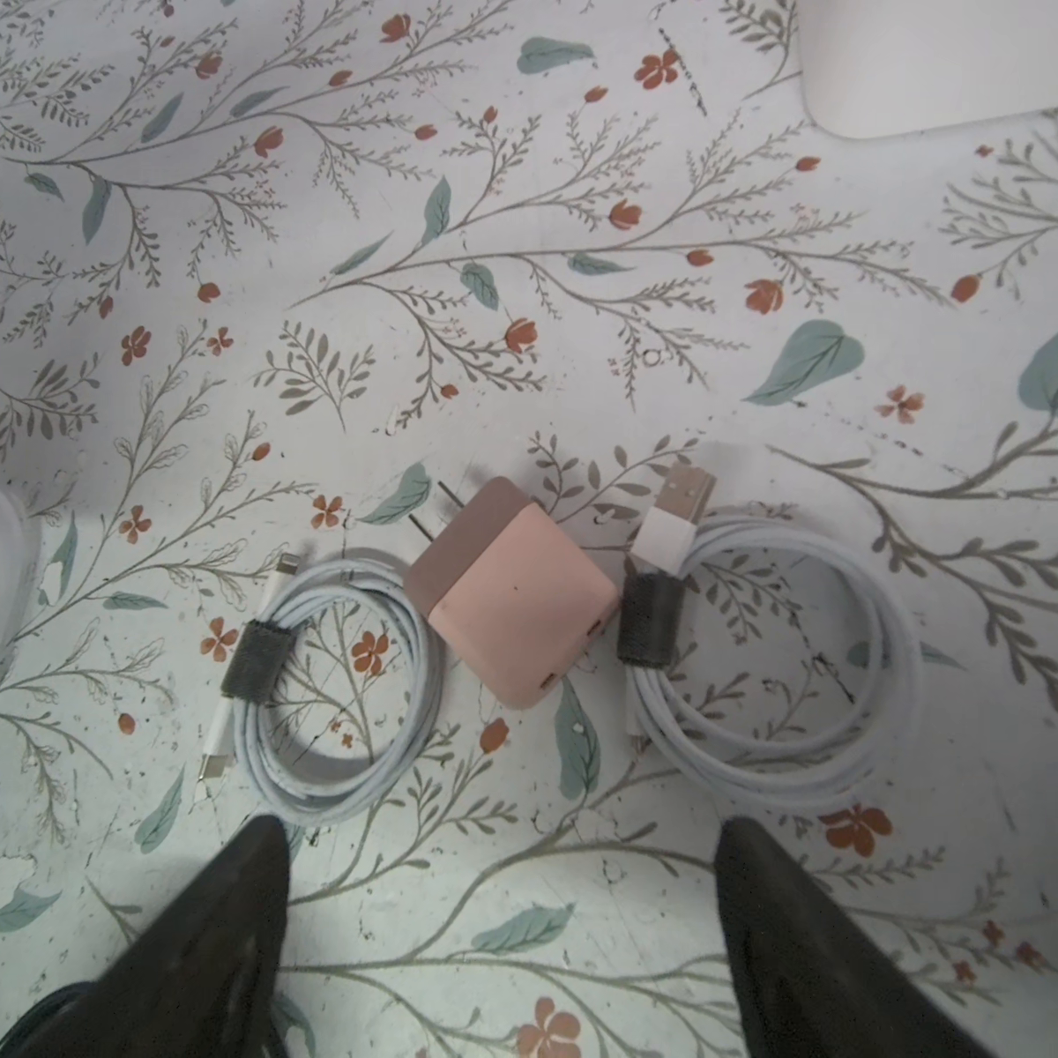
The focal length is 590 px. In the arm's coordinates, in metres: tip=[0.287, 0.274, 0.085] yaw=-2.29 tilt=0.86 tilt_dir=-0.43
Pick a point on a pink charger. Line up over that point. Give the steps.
Pink charger: at (507, 589)
Spot straight below the gripper: (588, 815)
Gap right in the image ≈ -0.015 m
Gap up in the image ≈ 0.052 m
Image right, in the arm's axes = (cos(yaw), sin(yaw)) = (cos(-2.29), sin(-2.29)) = (-0.659, -0.752)
Image up, in the arm's axes = (-sin(yaw), cos(yaw)) = (0.752, -0.659)
Move = gap right × image right + gap up × image up = -0.015 × (-0.659, -0.752) + 0.052 × (0.752, -0.659) = (0.049, -0.023) m
Goal = tip + move = (0.287, 0.274) + (0.049, -0.023) = (0.336, 0.251) m
Distance to move = √(0.049² + (-0.023)²) = 0.054 m
Lined up already (within 0.02 m)? 0.054 ≥ 0.02, so no
